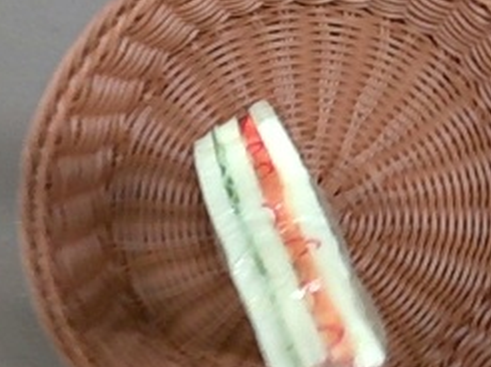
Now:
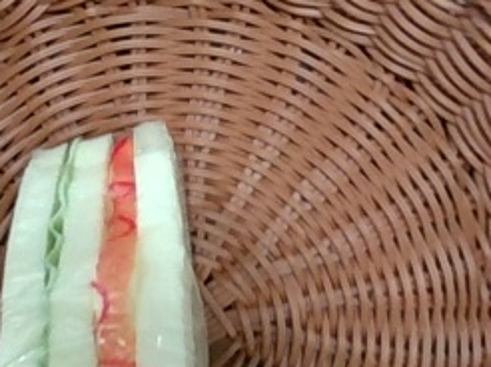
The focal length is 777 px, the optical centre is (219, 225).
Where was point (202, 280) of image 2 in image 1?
[316, 182]
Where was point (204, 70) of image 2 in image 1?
[275, 58]
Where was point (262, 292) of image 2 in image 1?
[353, 177]
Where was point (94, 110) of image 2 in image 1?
[218, 105]
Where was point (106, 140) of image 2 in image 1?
[234, 121]
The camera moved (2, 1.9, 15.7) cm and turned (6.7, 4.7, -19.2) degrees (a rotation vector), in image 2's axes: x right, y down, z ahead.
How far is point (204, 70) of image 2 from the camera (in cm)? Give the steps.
Same point in image 1: (275, 58)
Lens distortion: small
Corrected for the turn = (275, 58) rotated by (-6.7, -4.7, 19.2) degrees = (248, 167)
Disparity in y = 167 - 70 = 97 px
Pixels from centre = 167 - 225 = -58 px
Depth = (focal length × move down - pixels from centre × move ahead) / disparity = (777 × 1.9 - (-58) × 15.7) / 97 = (1476.3 - (-910.6)) / 97 = 2386.9 / 97 = 24.6 cm
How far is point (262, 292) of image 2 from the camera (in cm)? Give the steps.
Same point in image 1: (353, 177)
Lens distortion: small
Corrected for the turn = (353, 177) rotated by (-6.7, -4.7, 19.2) degrees = (283, 302)
Disparity in x = 283 - 262 = 21 px
Pixels from centre = 283 - 219 = 64 px
Depth = (focal length × move right - pixels from centre × move ahead) / disparity = (777 × 2 - 64 × 15.7) / 21 = (1554 - 1004.8) / 21 = 549.2 / 21 = 26.2 cm
